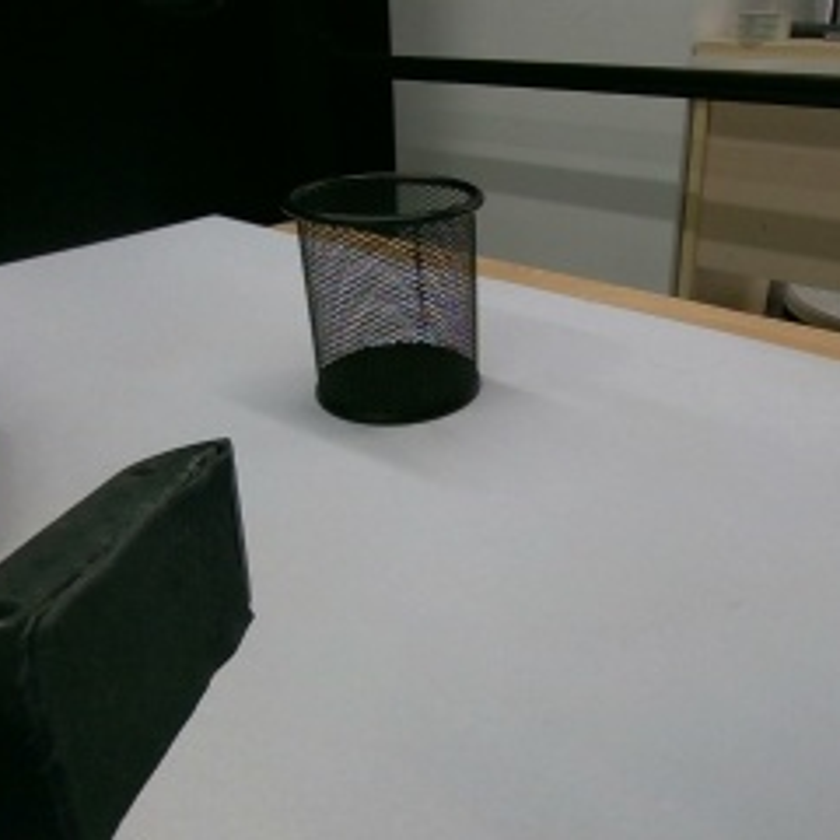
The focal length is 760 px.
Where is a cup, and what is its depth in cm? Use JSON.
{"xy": [386, 225], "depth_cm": 31.0}
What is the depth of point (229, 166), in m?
1.197
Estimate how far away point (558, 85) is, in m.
1.234
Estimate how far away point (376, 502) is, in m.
0.300
